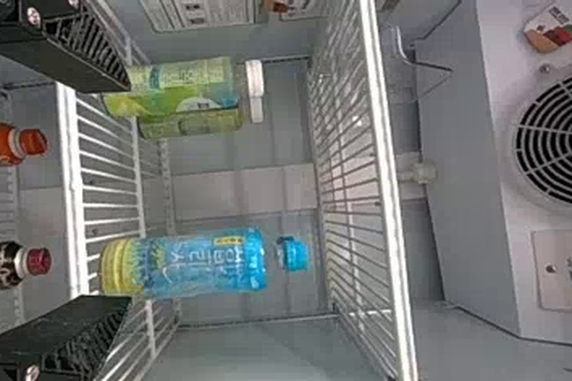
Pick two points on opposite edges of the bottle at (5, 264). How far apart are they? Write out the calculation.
Actual size ~ 6.2 cm
Edge pixels: (3, 243), (8, 288)
Size in pixels = sqrt((8 - 3)**2 + (288 - 243)**2) = 45 px
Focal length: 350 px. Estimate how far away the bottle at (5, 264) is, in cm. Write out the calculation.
Distance = focal length * actual size / size in pixels = 350 * 6.2 / 45 = 48.2 cm
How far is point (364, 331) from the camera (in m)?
0.462
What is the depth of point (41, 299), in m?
0.636
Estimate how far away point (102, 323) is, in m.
0.165
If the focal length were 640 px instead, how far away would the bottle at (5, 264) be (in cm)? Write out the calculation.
Distance = focal length * actual size / size in pixels = 640 * 6.2 / 45 = 88.2 cm
